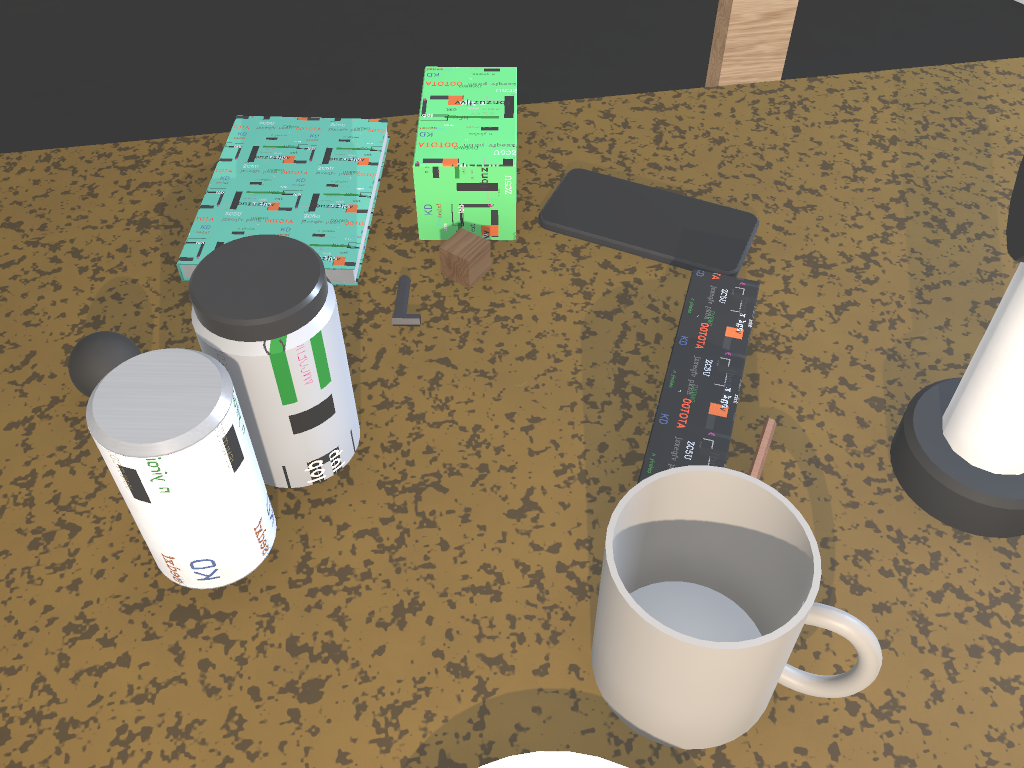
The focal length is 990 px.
Find the depth of pixel x=691, y=578. Answer in centimeters. Digits only.

52.0

How far is the jar near x=279, y=354 from me, looking through this camera? Answer in centimeters. Digits only.

48.3

Tell me the distance from the camera to the ball near x=98, y=358. Answer in centimeters. Digits only.

58.3

I'd like the distance from the camera to the block near x=465, y=257. Answer in centimeters. Digits only.

66.5

If I'm looking through this camera, how far away is pixel x=383, y=644? Answer in centimeters. Digits only.

50.4

